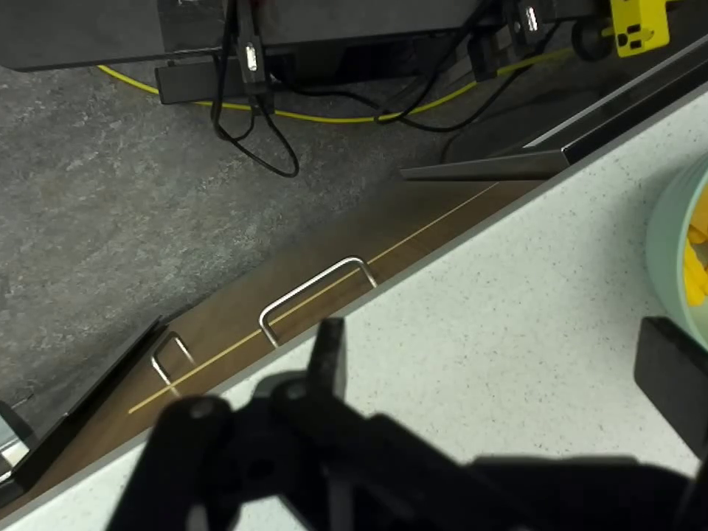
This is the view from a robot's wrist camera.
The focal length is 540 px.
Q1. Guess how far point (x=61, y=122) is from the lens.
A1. Approximately 118.2 cm.

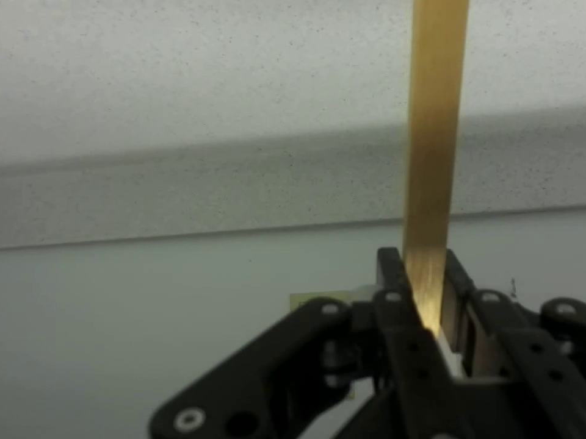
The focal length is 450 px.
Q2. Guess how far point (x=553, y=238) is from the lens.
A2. Approximately 48.5 cm.

